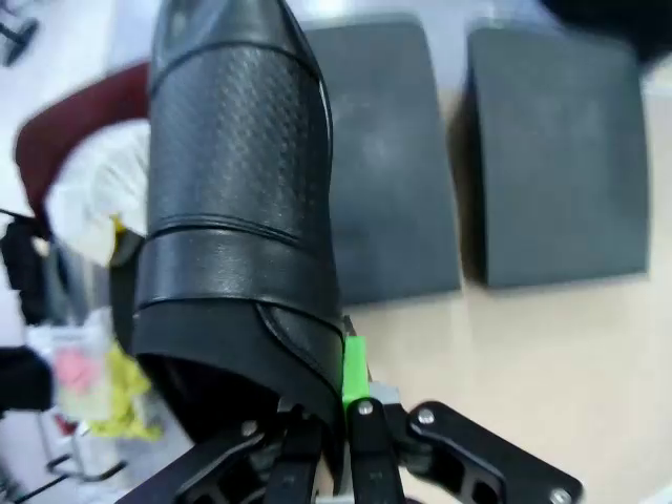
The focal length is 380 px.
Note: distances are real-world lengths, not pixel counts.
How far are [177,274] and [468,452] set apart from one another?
9.1cm

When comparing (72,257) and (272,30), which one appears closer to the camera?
(272,30)

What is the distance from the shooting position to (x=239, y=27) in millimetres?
117

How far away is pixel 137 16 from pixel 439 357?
1.95 metres

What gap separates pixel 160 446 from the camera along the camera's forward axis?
4.287ft

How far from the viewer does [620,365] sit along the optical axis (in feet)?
1.23

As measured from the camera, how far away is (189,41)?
0.12m

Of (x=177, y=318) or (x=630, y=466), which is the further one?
(x=630, y=466)

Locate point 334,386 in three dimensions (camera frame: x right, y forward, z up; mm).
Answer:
(0, 110, -39)

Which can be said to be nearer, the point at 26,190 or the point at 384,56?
the point at 384,56

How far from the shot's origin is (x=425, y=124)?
0.31m

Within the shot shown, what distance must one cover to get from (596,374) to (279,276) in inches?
17.77

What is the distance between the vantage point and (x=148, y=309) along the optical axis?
0.10m

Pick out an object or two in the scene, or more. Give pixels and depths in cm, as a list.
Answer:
- held shoe (235, 198): 10.7 cm

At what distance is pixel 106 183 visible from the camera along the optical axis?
2.421 ft

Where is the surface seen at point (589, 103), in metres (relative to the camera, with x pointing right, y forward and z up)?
(0.254, 0.301, 0.155)

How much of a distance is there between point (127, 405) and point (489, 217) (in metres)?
1.37

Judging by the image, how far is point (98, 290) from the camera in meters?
1.33
